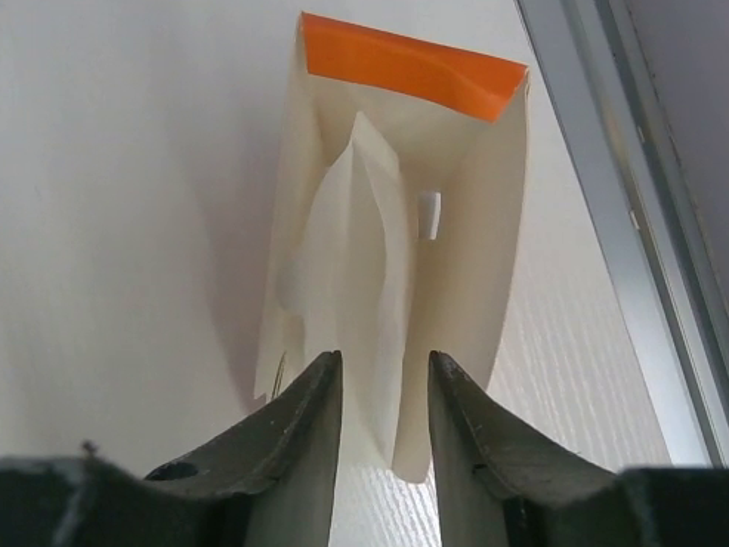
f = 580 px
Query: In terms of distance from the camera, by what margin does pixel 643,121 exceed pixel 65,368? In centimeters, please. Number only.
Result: 6.3
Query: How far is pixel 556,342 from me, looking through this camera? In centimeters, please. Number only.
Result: 26.1
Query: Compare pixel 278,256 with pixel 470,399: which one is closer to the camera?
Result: pixel 470,399
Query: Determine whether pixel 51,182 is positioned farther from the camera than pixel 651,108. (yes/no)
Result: No
